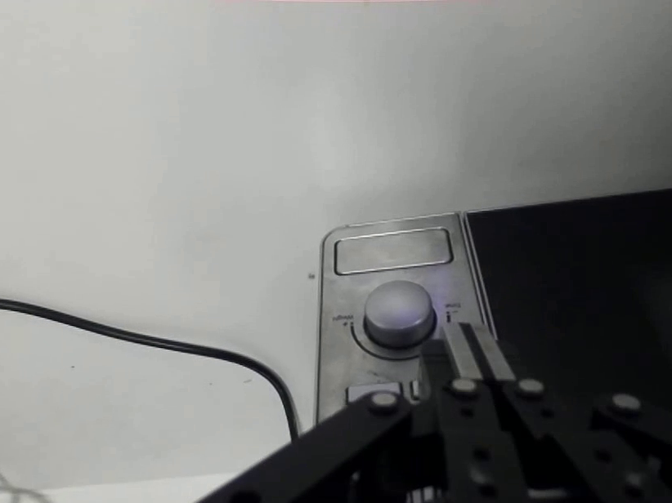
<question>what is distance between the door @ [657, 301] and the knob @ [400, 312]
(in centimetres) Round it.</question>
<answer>Estimated: 11 centimetres.</answer>
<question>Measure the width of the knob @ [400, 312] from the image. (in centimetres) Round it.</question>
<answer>Around 3 centimetres across.</answer>
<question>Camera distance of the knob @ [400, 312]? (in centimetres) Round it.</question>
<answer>It's 25 centimetres away.</answer>
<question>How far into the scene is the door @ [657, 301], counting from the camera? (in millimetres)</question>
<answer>246 millimetres, roughly.</answer>
